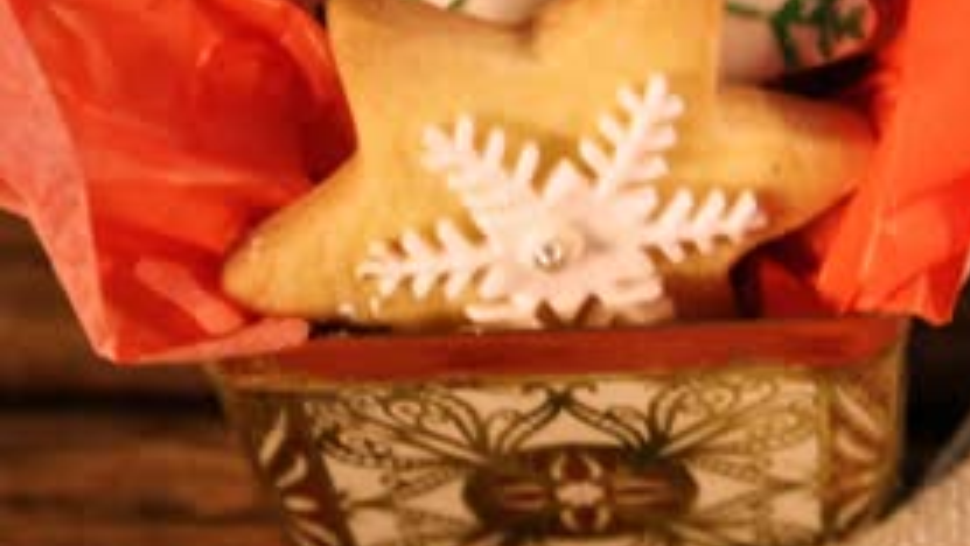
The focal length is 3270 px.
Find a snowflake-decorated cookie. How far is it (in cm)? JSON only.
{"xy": [548, 166], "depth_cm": 44.7}
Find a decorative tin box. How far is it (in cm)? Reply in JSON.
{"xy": [572, 453], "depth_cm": 48.5}
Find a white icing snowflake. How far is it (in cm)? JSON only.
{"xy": [562, 225], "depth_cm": 44.9}
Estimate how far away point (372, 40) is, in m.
0.437
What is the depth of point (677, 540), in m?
0.516
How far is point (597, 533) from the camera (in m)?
0.511
